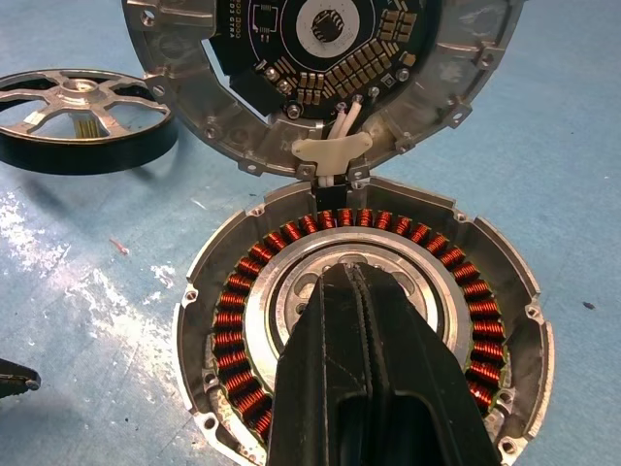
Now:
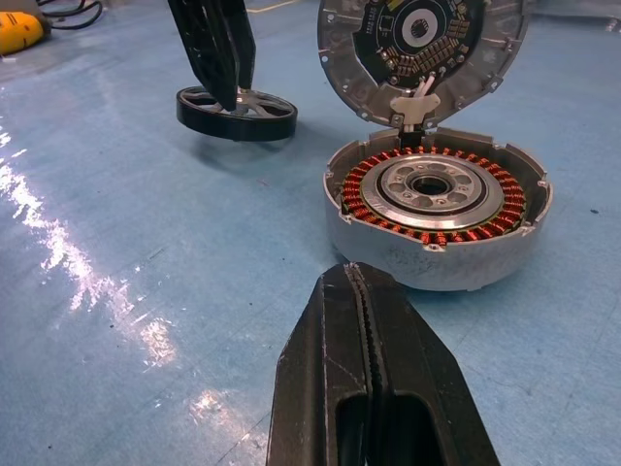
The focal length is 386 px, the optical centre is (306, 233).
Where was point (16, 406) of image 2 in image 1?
out of view
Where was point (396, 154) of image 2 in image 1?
[308, 229]
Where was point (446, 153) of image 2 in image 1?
[384, 226]
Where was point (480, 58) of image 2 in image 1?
[436, 76]
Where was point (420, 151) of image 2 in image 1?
[345, 222]
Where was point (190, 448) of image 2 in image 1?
out of view
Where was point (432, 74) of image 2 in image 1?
[357, 99]
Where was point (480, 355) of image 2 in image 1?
out of view
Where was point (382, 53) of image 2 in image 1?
[267, 70]
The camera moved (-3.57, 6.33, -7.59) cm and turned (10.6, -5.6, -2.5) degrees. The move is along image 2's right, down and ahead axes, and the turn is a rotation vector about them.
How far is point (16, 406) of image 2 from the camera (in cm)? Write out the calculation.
Match in image 1: out of view, so can't triangulate
Depth ≈ 14.3 cm
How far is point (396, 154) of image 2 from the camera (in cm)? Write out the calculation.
Match in image 1: (308, 229)
Lens distortion: small
With the camera's turn undone = (308, 229) rotated by (-10.6, 5.6, 2.5) degrees = (345, 302)
Disparity in y = 302 − 154 = 148 px
Pixels from centre = 302 − 233 = 69 px
Depth = (focal length × move down − pixels from centre × move ahead) / disparity = (386 × 6.33 − 69 × (-7.59)) / 148 = (2443.38 − (-523.71)) / 148 = 2967.09 / 148 = 20.0 cm
